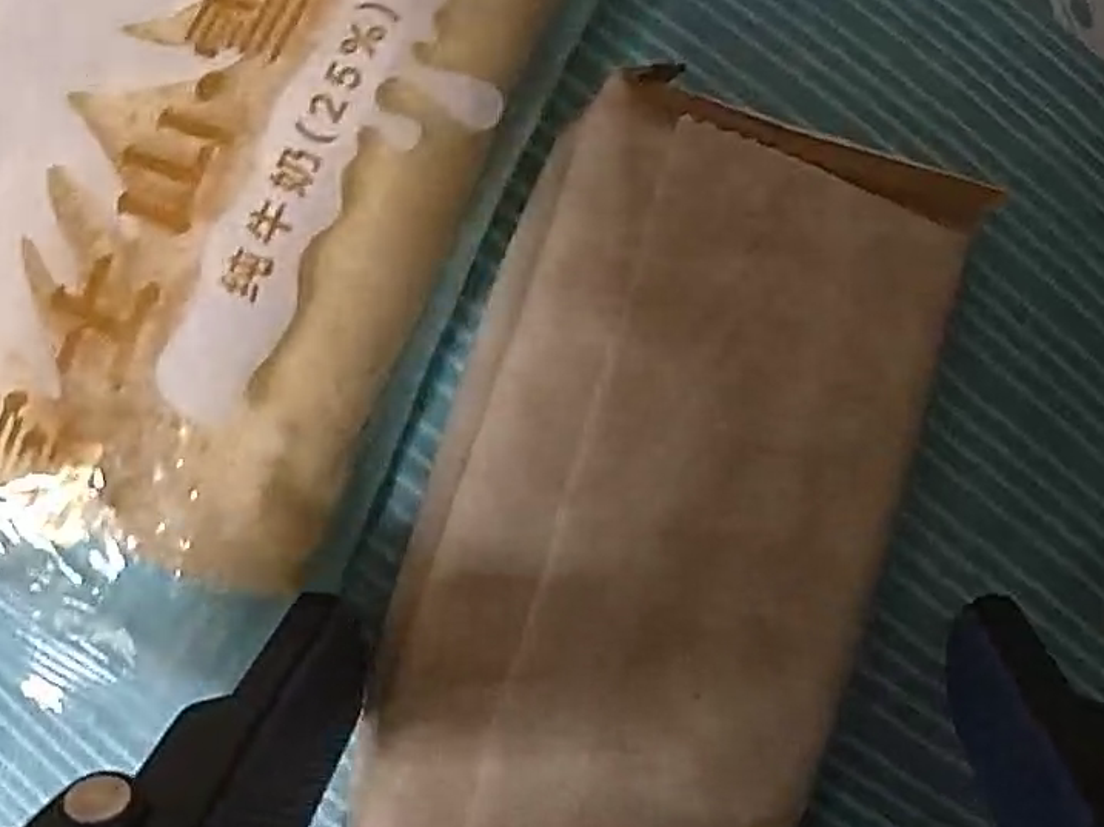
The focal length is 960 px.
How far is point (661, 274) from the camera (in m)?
0.153
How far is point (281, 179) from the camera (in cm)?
13.4
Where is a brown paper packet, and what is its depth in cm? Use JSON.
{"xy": [673, 459], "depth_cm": 15.1}
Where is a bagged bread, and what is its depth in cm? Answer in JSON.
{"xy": [177, 131], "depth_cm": 13.3}
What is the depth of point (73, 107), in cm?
13.1
